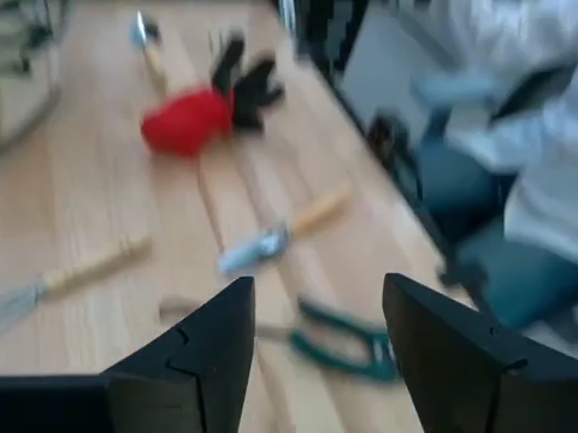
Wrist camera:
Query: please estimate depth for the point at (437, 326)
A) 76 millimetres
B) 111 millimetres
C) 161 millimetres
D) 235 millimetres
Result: A
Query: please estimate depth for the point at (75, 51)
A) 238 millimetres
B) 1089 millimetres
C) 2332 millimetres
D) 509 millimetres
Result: D
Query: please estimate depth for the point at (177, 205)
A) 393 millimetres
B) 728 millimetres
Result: A
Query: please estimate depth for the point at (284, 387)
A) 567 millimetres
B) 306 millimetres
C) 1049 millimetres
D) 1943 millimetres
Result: B
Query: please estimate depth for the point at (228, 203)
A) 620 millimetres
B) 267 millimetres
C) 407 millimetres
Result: C
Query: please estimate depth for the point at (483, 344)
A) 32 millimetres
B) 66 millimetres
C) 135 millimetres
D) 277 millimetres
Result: B
